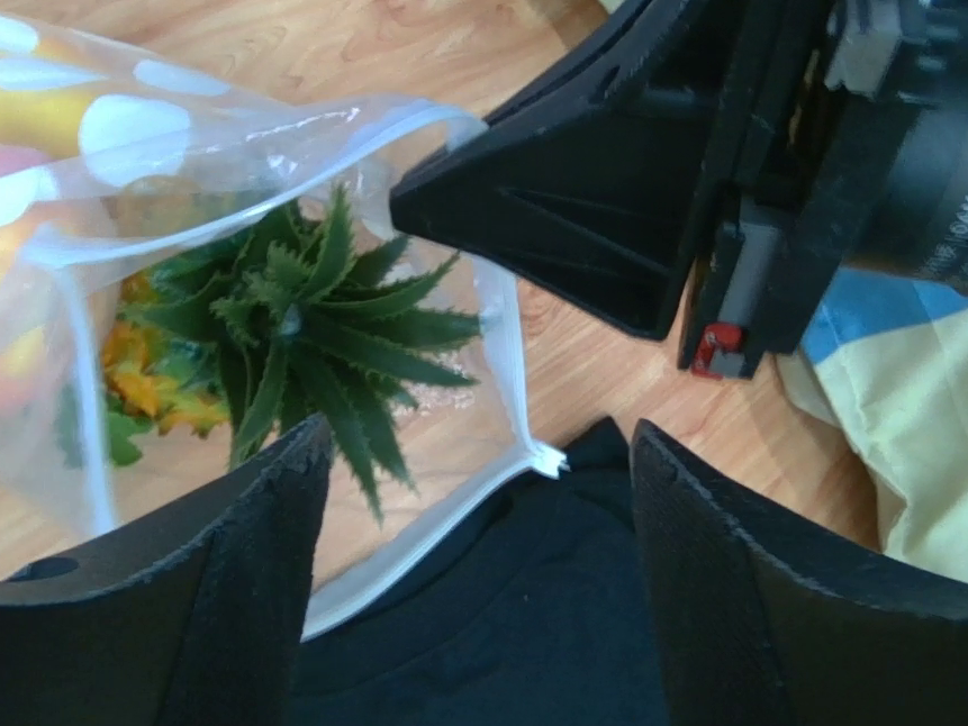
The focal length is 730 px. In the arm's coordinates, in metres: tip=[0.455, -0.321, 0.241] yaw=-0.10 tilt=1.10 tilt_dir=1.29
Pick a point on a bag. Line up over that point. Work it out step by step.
Bag: at (30, 211)
Where the gripper would land: (328, 464)
Offset right in the image ≈ -0.100 m
Offset up in the image ≈ 0.057 m
Image right, in the arm's axes = (cos(yaw), sin(yaw)) = (cos(-0.10), sin(-0.10)) = (0.995, -0.100)
Image up, in the arm's axes = (-sin(yaw), cos(yaw)) = (0.100, 0.995)
Move = offset right × image right + offset up × image up = -0.100 × (0.995, -0.100) + 0.057 × (0.100, 0.995) = (-0.094, 0.067) m
Target = tip + move = (0.455, -0.321) + (-0.094, 0.067) = (0.361, -0.254) m
Distance to move = √((-0.094)² + 0.067²) = 0.115 m
Lined up to begin with (within 0.02 m)? 0.115 ≥ 0.02, so no
